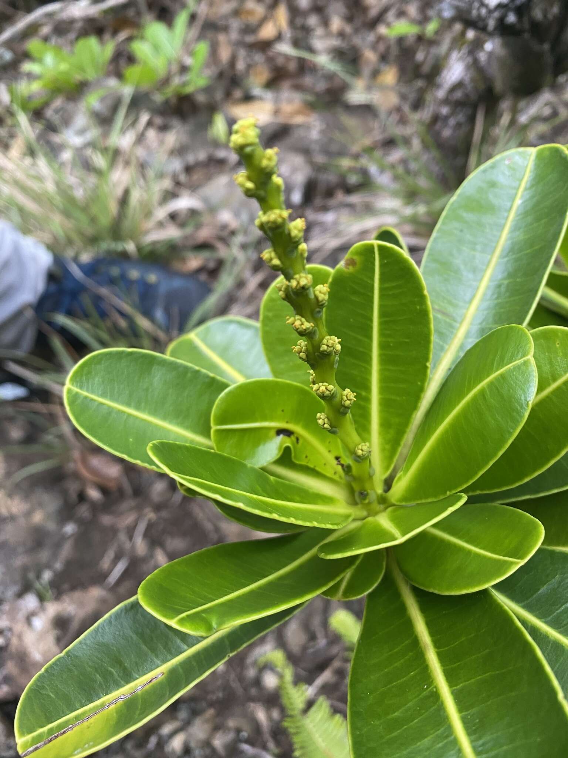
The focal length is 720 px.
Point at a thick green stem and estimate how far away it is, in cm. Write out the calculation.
Pixel: (304, 307)
Edge pixels: (243, 122), (373, 510)
Span in pixels = sqrt((373 - 243)^2 + (510 - 122)^2) = 409 px
True span: about 14.3 cm
Depth = focal length * true span / span in pixels = 720 * 14.3 / 409 = 25.2 cm
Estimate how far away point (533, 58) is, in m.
0.512
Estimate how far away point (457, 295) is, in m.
0.326
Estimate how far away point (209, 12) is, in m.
1.055
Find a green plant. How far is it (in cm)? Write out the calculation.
Pixel: (60, 70)
Edge pixels: (10, 94), (114, 43)
Span in pixels = sqrt((114 - 10)^2 + (94 - 43)^2) = 116 px
True span: about 16.0 cm
Depth = focal length * true span / span in pixels = 720 * 16.0 / 116 = 99.3 cm
